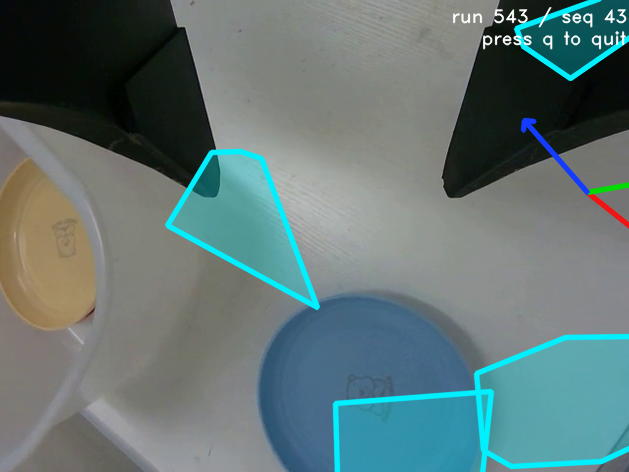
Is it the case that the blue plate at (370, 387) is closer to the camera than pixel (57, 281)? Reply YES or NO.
YES
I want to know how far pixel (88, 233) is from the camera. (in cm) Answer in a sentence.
The distance from the camera to pixel (88, 233) is 26.5 cm.
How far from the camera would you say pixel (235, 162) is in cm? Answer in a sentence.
In this image, the depth of pixel (235, 162) is roughly 39.0 cm.
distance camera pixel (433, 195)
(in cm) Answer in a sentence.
Along the camera's viewing axis, pixel (433, 195) is 32.9 cm out.
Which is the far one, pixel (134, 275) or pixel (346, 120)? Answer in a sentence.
Seen from the camera, of pixel (134, 275) and pixel (346, 120) the further one is pixel (346, 120).
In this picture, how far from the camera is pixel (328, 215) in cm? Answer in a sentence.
In camera coordinates, pixel (328, 215) has a depth of 35.9 cm.
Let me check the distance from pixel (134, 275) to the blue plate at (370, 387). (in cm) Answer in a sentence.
The distance of pixel (134, 275) from the blue plate at (370, 387) is about 22.5 cm.
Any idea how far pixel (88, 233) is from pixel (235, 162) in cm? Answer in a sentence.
In the real scene, pixel (88, 233) and pixel (235, 162) are separated by 16.4 cm, point to point.
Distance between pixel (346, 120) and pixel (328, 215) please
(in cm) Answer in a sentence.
The distance of pixel (346, 120) from pixel (328, 215) is about 8.9 cm.
